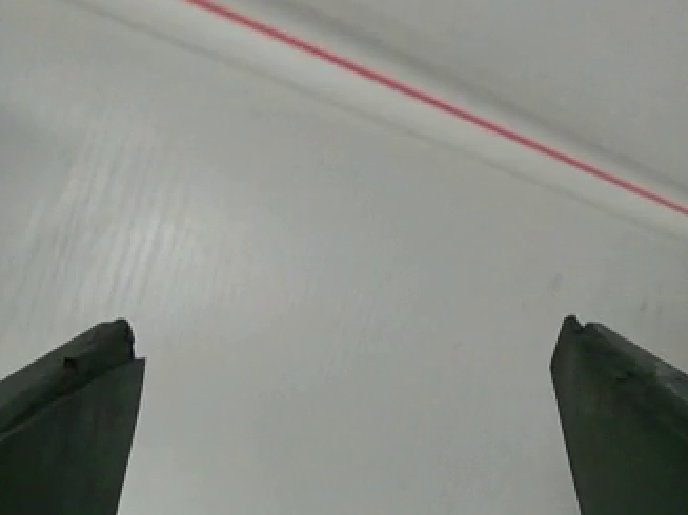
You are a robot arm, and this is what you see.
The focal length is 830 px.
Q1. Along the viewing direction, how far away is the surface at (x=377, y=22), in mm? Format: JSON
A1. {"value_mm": 344}

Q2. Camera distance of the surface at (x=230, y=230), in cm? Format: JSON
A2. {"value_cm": 32.2}

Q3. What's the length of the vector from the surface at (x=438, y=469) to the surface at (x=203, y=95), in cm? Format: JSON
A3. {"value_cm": 21.2}

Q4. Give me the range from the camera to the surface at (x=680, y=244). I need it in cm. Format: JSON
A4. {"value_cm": 48.2}

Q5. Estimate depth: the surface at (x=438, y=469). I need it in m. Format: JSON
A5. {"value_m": 0.401}

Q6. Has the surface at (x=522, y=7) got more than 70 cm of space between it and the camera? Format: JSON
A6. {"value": false}

